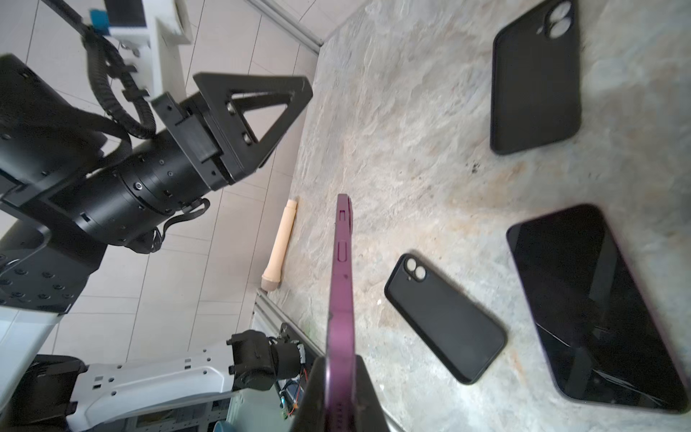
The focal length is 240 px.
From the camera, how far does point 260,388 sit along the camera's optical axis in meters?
0.424

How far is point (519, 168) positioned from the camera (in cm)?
25.9

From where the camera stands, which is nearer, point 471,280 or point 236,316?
point 471,280

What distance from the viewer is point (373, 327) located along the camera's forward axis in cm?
37.8

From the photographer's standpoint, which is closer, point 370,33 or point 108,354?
point 370,33

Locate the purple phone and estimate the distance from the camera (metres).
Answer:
(341, 284), 0.085 metres

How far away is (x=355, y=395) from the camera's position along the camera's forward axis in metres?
0.071

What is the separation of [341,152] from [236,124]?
15.11 inches

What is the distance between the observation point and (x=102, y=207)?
18.1 cm

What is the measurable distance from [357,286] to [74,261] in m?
0.344

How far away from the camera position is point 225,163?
0.571 ft

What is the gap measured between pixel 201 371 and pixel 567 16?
0.609m

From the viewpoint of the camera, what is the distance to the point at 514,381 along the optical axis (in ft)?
0.761

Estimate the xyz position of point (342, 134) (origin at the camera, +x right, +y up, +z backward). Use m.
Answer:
(0.020, 0.207, -0.542)

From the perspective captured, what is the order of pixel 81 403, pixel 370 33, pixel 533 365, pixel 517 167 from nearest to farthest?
pixel 533 365
pixel 517 167
pixel 81 403
pixel 370 33

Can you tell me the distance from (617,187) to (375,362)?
0.321m

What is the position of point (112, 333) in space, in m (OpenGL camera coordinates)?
(-0.527, -0.222, -0.579)

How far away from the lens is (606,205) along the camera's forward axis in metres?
0.204
